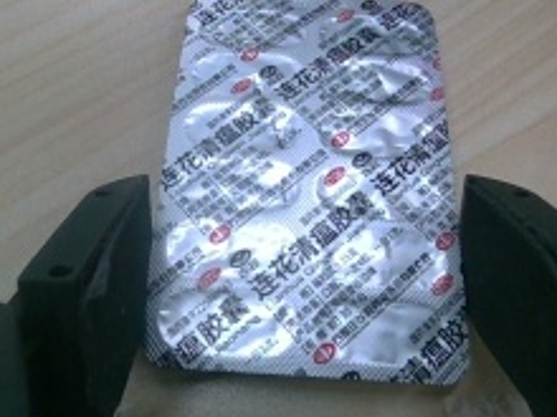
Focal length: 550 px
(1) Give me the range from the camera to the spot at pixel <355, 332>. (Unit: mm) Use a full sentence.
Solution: From the viewpoint of this photo, the spot at pixel <355, 332> is 86 millimetres away.
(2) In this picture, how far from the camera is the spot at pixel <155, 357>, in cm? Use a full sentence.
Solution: Looking through the camera, the spot at pixel <155, 357> is about 8.7 centimetres away.
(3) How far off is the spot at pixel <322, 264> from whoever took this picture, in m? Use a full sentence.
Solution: The spot at pixel <322, 264> has a depth from the camera of 0.089 metres.
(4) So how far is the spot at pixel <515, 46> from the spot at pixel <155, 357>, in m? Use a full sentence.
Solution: As the crow flies, the spot at pixel <515, 46> to the spot at pixel <155, 357> is 0.109 metres.
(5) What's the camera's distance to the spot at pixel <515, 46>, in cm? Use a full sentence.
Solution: Relative to the camera, the spot at pixel <515, 46> sits at a depth of 13.3 centimetres.
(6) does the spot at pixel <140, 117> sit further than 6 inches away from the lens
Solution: no
